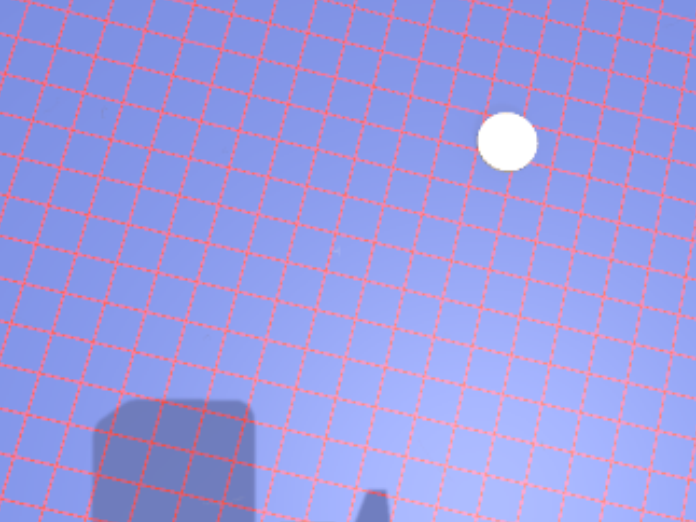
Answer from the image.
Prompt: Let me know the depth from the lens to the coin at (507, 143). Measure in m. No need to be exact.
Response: 0.36 m.

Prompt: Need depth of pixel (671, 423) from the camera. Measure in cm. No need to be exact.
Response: 35 cm.

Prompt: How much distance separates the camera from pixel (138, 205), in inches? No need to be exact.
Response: 14 in.

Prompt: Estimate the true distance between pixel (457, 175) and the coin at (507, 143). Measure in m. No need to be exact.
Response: 0.02 m.

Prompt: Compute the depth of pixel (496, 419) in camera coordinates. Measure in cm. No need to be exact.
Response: 35 cm.

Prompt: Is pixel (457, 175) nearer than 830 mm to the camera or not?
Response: Yes.

